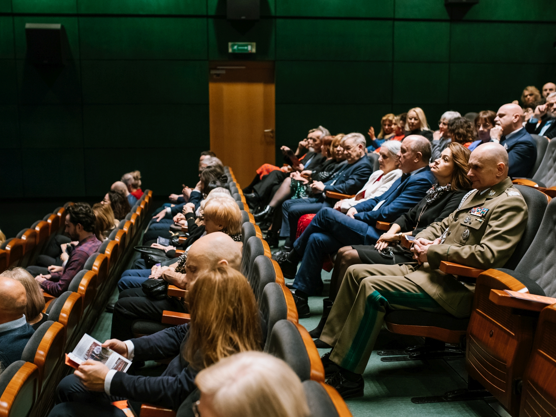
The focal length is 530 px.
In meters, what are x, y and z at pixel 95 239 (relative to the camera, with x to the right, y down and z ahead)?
(-1.26, 0.21, 3.67)

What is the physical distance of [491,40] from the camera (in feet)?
27.2

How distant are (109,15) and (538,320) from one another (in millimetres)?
7717

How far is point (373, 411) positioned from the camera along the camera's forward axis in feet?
7.27

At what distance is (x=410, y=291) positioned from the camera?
7.73 ft

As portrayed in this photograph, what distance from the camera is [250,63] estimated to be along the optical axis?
8.31 m

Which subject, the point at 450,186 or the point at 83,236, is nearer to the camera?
the point at 450,186

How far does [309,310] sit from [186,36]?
5.93 meters

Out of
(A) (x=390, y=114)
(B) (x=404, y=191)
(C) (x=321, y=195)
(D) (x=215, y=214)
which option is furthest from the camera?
(A) (x=390, y=114)

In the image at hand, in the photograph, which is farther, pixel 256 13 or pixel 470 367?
pixel 256 13

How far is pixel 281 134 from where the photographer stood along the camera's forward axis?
8445mm

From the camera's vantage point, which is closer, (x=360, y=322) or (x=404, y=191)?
(x=360, y=322)

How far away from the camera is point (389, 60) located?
8.31m

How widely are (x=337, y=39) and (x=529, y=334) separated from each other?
7088mm

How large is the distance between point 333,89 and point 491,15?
2.70 metres

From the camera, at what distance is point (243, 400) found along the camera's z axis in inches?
36.4

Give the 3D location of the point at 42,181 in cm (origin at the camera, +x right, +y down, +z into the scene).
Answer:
(-359, -41, 815)

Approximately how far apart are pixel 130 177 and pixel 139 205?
1.41 m

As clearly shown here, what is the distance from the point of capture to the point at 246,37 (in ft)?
26.5

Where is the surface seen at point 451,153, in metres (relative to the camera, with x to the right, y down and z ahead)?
(0.96, -0.31, 2.94)

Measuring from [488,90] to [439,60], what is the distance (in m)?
0.93

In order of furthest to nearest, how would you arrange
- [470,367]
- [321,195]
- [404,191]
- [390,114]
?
1. [390,114]
2. [321,195]
3. [404,191]
4. [470,367]

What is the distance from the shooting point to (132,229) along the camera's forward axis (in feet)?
14.8
